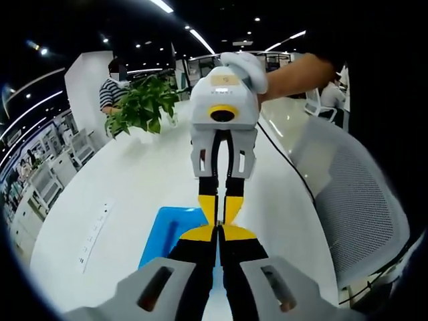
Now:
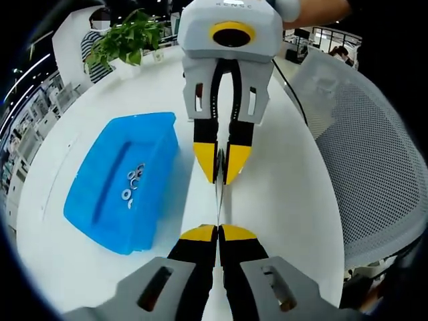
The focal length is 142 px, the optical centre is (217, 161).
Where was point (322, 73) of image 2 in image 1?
[318, 138]
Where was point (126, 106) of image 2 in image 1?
[158, 182]
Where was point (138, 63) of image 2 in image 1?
[158, 132]
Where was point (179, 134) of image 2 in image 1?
hidden
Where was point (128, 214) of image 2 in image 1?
hidden
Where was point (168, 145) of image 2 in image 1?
hidden
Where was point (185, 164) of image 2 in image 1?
hidden
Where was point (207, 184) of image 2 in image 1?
hidden
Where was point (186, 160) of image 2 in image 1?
hidden
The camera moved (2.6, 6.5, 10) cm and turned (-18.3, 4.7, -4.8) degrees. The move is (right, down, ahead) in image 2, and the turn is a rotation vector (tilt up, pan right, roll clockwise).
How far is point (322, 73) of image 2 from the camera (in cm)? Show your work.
In image 1: (318, 138)
Lens distortion: too large to triangulate
Depth ≈ 22.0 cm
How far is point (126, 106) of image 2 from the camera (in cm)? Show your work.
In image 1: (158, 182)
Lens distortion: too large to triangulate
Depth ≈ 30.3 cm
